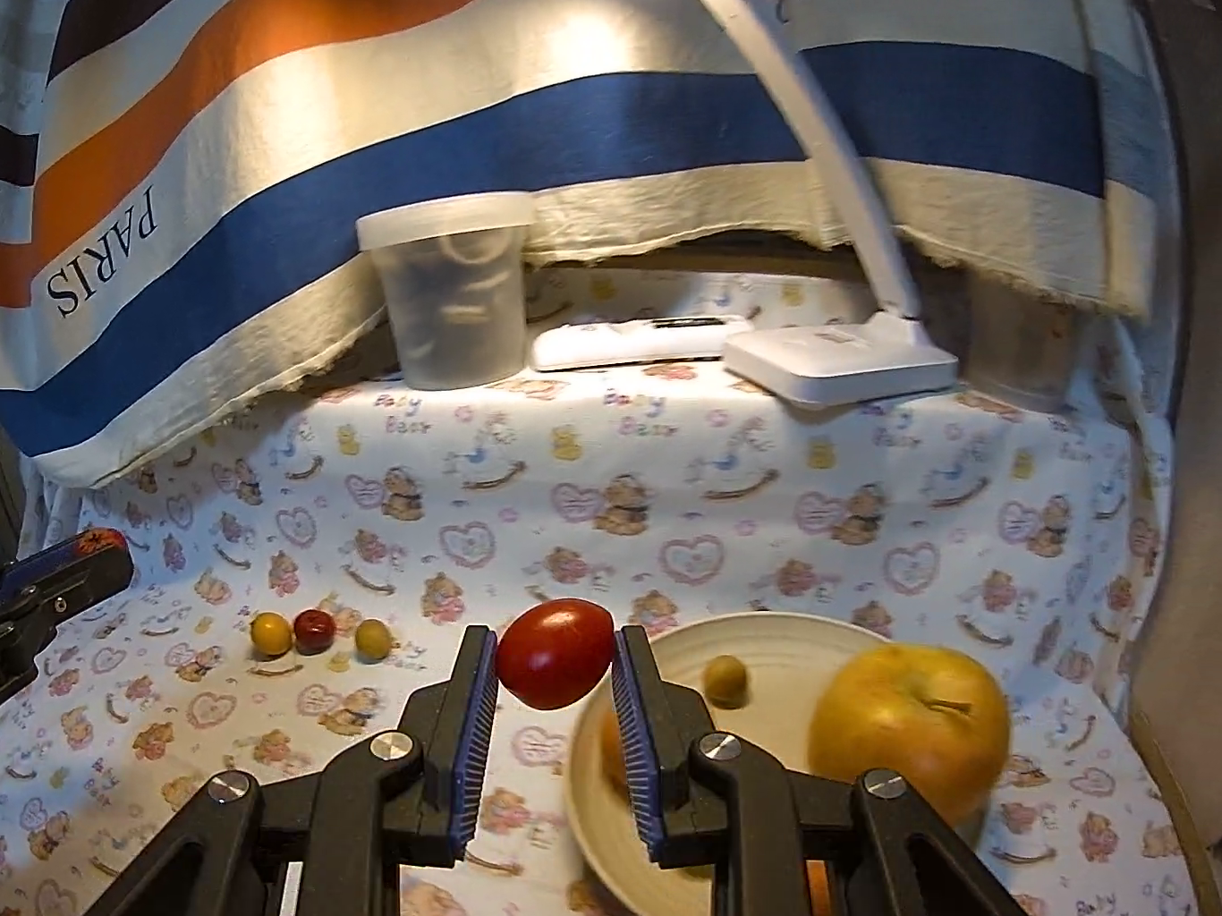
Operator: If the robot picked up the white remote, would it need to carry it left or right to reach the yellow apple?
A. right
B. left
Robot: A
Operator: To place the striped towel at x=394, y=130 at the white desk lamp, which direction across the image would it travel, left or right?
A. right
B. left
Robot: A
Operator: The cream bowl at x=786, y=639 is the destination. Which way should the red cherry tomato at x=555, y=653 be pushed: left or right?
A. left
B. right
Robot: B
